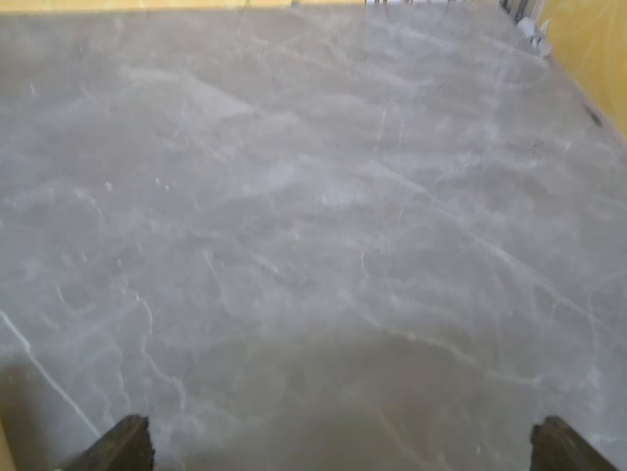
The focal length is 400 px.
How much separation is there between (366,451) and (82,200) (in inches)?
8.18

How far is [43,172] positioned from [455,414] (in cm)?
27.3

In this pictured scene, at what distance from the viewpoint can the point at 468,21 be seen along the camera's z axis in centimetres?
40.8

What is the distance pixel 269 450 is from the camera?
0.570 ft

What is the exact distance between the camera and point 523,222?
0.816ft

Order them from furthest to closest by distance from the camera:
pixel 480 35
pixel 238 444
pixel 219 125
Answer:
pixel 480 35, pixel 219 125, pixel 238 444

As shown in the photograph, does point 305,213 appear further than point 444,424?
Yes

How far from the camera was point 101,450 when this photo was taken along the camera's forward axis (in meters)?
0.085

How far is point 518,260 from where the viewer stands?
232 mm

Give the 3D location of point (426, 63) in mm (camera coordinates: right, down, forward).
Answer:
(105, -147, 357)

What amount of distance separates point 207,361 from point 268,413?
3.7 centimetres

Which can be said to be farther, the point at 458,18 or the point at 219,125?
the point at 458,18

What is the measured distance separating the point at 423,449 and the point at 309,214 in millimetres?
131

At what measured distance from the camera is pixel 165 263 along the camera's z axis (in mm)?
226

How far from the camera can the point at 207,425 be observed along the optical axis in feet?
0.588

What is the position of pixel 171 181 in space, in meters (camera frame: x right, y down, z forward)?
(-0.091, -0.033, 0.263)

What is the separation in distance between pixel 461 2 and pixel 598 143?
0.234 metres

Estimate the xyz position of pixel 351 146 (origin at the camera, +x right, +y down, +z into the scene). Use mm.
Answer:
(28, -60, 287)

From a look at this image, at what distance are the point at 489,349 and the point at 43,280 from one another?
0.230m

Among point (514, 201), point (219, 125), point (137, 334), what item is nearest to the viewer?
point (137, 334)

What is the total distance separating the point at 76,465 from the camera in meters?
0.080

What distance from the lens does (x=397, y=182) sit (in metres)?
0.267

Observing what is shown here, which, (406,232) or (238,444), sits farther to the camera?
(406,232)
